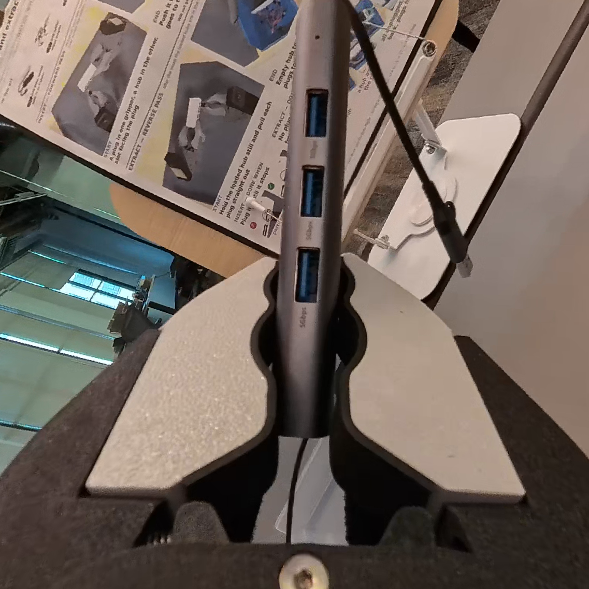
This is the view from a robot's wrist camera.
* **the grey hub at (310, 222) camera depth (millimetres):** 98
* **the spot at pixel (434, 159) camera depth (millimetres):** 530
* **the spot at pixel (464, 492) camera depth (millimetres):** 63
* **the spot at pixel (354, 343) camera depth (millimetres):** 97
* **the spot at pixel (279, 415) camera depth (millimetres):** 96
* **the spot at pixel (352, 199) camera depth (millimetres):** 379
